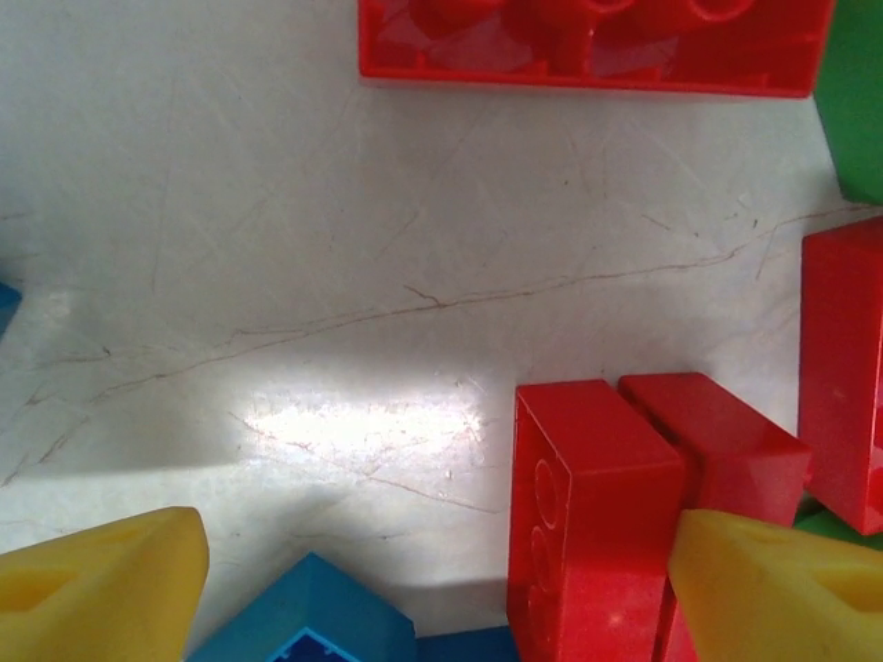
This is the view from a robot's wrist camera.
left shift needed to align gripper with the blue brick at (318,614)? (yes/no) Yes
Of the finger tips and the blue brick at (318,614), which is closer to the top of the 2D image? The finger tips
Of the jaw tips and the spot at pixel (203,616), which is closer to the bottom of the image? The spot at pixel (203,616)
